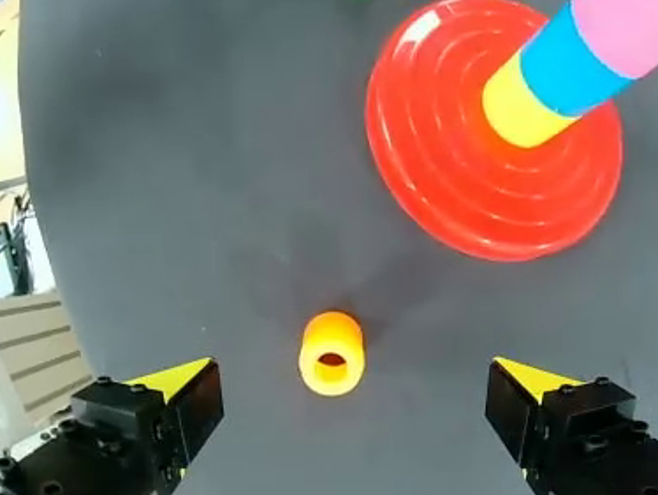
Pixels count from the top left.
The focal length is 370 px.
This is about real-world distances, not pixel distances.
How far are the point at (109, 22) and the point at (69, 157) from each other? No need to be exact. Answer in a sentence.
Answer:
Measured point to point, the point at (109, 22) and the point at (69, 157) are 11 cm apart.
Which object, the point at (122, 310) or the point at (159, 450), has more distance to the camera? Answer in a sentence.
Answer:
For the point at (122, 310) versus the point at (159, 450), the deeper object is the point at (122, 310).
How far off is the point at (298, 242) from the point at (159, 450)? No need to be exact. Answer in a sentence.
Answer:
The distance from the point at (159, 450) to the point at (298, 242) is 15 cm.
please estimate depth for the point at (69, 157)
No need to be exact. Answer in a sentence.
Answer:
The range from the camera to the point at (69, 157) is 21 cm.
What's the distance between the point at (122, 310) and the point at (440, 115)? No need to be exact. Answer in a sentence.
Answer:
The point at (122, 310) and the point at (440, 115) sit about 22 cm from each other.
